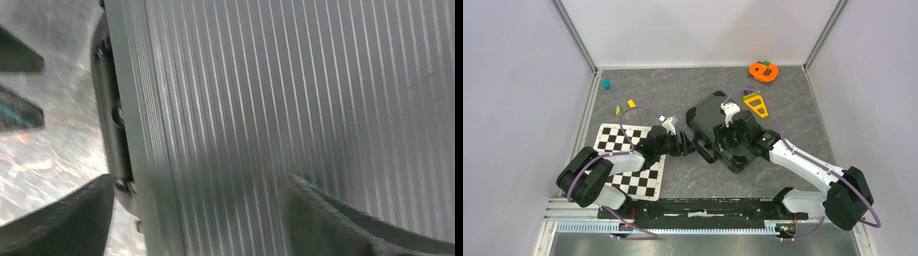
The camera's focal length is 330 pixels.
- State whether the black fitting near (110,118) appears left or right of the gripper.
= left
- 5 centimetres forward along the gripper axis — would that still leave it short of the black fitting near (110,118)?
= Yes
